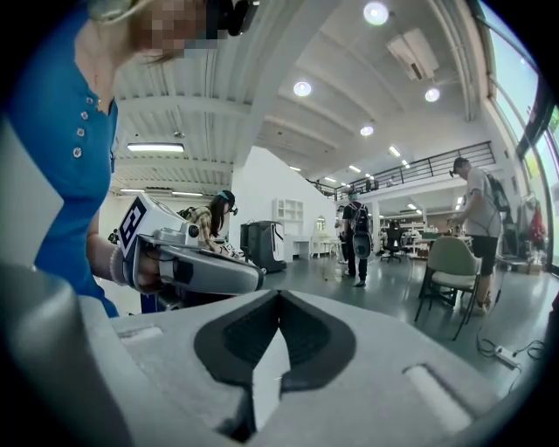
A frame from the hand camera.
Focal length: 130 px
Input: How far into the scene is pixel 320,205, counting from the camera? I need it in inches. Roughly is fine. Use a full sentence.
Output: From where the picture was taken, pixel 320,205 is about 197 inches away.
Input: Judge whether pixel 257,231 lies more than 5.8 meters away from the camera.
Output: no
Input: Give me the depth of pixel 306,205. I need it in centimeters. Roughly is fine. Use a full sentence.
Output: Measured from the camera, pixel 306,205 is 464 centimeters away.
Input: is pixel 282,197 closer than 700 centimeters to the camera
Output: yes
